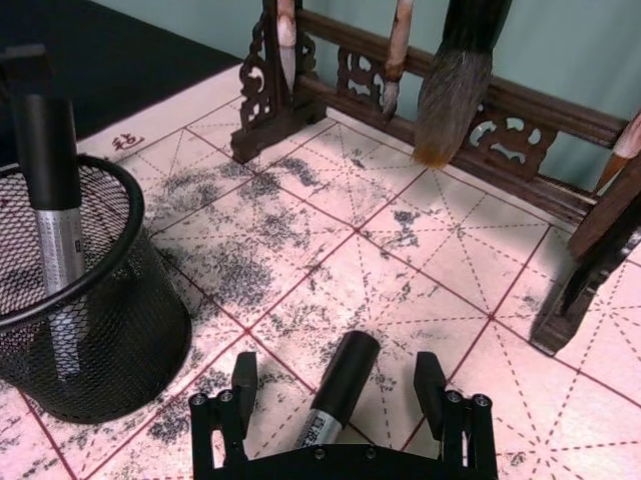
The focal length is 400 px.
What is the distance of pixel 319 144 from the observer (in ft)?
1.108

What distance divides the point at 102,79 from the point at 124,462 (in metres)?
0.393

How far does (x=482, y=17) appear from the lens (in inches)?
6.48

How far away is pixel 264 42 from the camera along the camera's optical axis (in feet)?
0.912

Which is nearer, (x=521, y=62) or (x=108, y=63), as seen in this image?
(x=521, y=62)

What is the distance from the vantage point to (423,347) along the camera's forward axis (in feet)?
0.708

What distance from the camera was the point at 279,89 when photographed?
1.003 ft

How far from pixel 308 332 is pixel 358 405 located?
47mm

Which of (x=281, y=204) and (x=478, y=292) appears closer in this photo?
(x=478, y=292)

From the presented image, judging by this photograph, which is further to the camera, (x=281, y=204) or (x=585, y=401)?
(x=281, y=204)

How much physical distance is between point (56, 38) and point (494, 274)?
57.3 cm

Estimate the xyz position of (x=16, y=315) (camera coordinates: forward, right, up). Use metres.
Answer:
(0.118, -0.091, -0.023)

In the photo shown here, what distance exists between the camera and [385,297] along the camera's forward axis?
0.237 meters

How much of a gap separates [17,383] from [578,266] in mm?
269

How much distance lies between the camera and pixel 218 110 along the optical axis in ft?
1.225

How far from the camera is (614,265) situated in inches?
7.00

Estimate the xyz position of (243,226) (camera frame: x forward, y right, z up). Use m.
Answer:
(0.274, -0.052, 0.010)

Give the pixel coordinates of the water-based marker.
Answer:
(339, 396)
